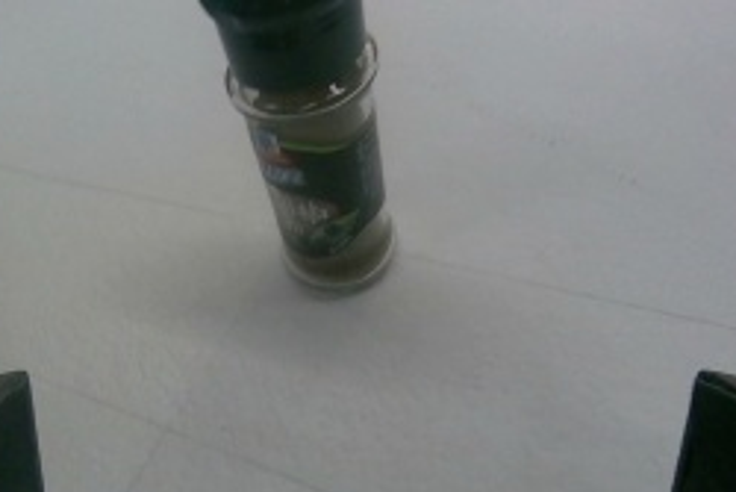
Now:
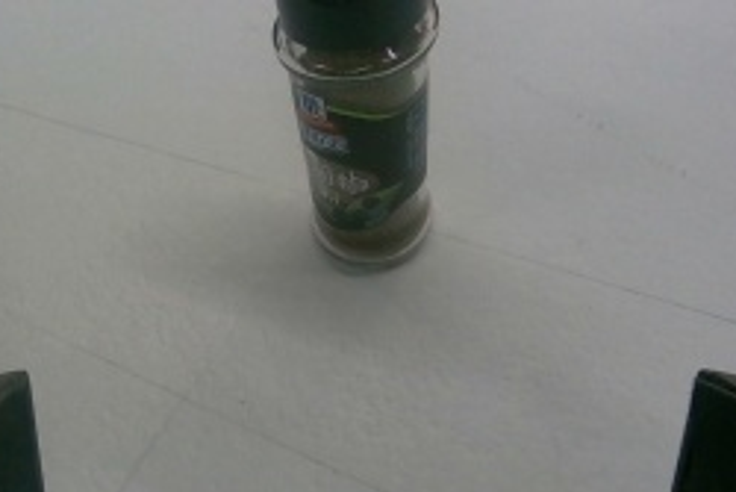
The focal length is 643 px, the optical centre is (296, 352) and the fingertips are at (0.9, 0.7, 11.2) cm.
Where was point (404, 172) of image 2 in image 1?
[361, 199]
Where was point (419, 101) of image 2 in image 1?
[368, 131]
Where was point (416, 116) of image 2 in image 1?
[366, 145]
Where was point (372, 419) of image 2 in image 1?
[348, 437]
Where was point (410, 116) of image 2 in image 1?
[360, 146]
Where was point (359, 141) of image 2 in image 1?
[313, 172]
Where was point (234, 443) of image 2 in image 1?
[216, 469]
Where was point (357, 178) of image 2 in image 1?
[316, 207]
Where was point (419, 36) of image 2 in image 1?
[361, 71]
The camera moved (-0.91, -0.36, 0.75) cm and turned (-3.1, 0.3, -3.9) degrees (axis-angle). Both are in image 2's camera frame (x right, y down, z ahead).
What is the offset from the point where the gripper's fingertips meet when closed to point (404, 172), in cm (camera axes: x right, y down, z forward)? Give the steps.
In image 1: (361, 199)
Lens distortion: small
Corrected for the turn = (361, 199) rotated by (3.1, -0.3, 3.9) degrees = (370, 167)
Parallax in x = 370 - 404 = -34 px
Pixels from centre = 370 - 296 = 74 px
Depth = (focal length * move right - pixels from centre * move ahead) / parallax = (643 * (-0.91) - 74 * 0.75) / (-34) = (-585.13 - 55.5) / (-34) = -640.63 / (-34) = 18.8 cm
Right of the camera = (x - centre x) * depth / focal length = (404 - 296) * 18.8 / 643 = 3.2 cm
Down from the camera = (y - centre y) * depth / focal length = (172 - 352) * 18.8 / 643 = -5.3 cm
From the fingertips = (right, down, depth) - fingertips = (3.2, -5.3, 18.8) - (0.9, 0.7, 11.2) = (2.3, -6.0, 7.6) cm
Between the fingers? no
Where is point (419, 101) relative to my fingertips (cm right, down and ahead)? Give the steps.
In image 1: (368, 131)
Lens distortion: small
Corrected for the turn = (368, 131) rotated by (3.1, -0.3, 3.9) degrees = (382, 97)
Parallax in x = 382 - 419 = -37 px
Pixels from centre = 382 - 296 = 86 px
Depth = (focal length * move right - pixels from centre * move ahead) / parallax = (643 * (-0.91) - 86 * 0.75) / (-37) = (-585.13 - 64.5) / (-37) = -649.63 / (-37) = 17.6 cm
Right of the camera = (x - centre x) * depth / focal length = (419 - 296) * 17.6 / 643 = 3.4 cm
Down from the camera = (y - centre y) * depth / focal length = (101 - 352) * 17.6 / 643 = -6.9 cm
From the fingertips = (right, down, depth) - fingertips = (3.4, -6.9, 17.6) - (0.9, 0.7, 11.2) = (2.5, -7.6, 6.4) cm
Between the fingers? no
